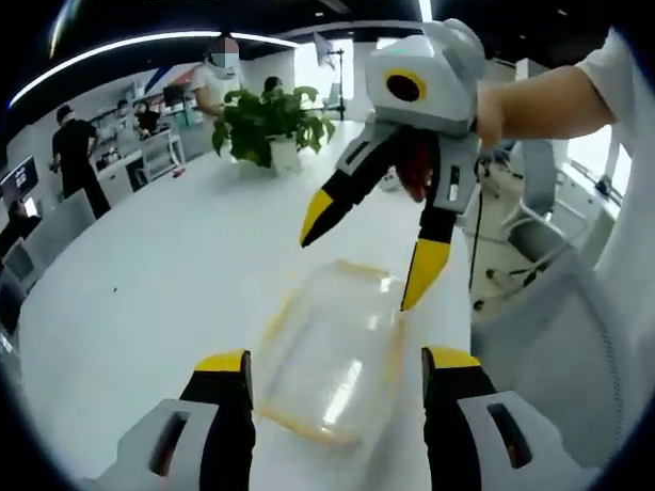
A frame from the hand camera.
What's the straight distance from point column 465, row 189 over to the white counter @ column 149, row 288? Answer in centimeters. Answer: That's roughly 46.5 centimeters.
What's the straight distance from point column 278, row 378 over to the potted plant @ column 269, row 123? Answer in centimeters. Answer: That's roughly 59.6 centimeters.
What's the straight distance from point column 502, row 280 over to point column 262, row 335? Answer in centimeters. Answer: That's roughly 163.3 centimeters.
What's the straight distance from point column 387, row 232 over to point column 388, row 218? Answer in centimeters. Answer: That's roughly 5.3 centimeters.
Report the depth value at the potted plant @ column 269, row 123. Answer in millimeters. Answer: Roughly 548 millimeters.
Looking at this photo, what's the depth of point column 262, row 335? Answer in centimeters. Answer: 25.8 centimeters, roughly.
